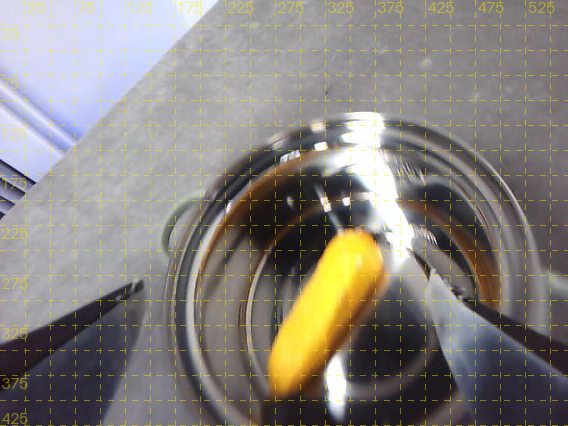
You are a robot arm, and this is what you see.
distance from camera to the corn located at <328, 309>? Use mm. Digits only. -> 297
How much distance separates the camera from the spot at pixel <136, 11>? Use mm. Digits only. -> 1161
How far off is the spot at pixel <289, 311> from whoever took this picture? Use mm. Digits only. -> 345
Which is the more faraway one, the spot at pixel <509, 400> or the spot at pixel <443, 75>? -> spot at pixel <443, 75>
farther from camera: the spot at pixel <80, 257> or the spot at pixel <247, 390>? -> spot at pixel <80, 257>
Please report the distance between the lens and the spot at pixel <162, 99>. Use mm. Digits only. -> 646
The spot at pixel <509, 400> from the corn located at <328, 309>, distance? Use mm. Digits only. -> 206
